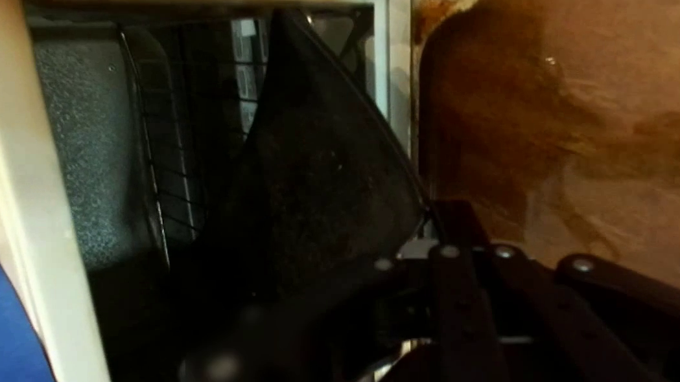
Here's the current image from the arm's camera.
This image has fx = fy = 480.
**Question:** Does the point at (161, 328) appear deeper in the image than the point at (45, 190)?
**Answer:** Yes

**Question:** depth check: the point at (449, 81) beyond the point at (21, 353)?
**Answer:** Yes

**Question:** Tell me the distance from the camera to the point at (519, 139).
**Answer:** Approximately 23.7cm

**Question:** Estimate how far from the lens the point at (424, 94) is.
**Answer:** Approximately 26.7cm

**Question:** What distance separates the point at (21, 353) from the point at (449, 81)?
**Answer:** Approximately 21.9cm

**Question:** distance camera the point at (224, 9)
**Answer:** Approximately 19.8cm

